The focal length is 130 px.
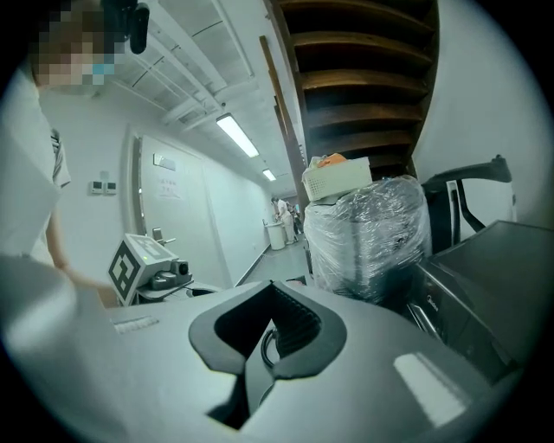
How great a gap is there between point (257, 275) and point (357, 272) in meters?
2.18

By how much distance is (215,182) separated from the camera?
1891 mm

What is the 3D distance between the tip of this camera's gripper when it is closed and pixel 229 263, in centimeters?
198.9

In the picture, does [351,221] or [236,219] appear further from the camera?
[236,219]

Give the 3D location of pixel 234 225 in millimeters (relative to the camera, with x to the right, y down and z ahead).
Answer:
(-740, 97, 2268)

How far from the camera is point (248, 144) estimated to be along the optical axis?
1883mm

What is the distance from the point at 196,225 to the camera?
1.38 metres

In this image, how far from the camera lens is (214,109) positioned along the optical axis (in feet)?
3.80

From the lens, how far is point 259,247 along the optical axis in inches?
129.98

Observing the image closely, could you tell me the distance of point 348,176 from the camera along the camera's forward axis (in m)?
0.55

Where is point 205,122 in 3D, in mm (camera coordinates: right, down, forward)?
(-1016, -1419, 1504)

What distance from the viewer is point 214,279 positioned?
4.738 ft

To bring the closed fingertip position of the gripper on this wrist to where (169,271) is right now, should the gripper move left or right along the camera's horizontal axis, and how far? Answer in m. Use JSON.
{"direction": "left", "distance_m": 0.146}

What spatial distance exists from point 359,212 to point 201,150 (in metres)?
2.10

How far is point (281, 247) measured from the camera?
3.67 m

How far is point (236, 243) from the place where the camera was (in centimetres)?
222.0

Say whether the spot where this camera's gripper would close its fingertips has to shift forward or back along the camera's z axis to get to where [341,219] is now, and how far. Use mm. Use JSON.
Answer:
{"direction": "forward", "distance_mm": 330}

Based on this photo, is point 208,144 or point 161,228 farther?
point 208,144

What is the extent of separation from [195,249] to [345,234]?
1421mm

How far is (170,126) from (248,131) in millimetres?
1321

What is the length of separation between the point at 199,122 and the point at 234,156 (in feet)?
5.13

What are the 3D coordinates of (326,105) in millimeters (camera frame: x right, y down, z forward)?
(381, -857, 751)

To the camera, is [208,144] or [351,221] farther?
[208,144]

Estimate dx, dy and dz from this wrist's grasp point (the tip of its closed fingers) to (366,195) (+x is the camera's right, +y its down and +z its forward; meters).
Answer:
(0.314, -0.137, 0.280)

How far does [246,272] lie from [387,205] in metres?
2.40

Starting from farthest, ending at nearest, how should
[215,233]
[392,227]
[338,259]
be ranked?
[215,233] > [338,259] > [392,227]

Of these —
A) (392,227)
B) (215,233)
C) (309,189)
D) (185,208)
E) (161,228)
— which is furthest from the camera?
(215,233)
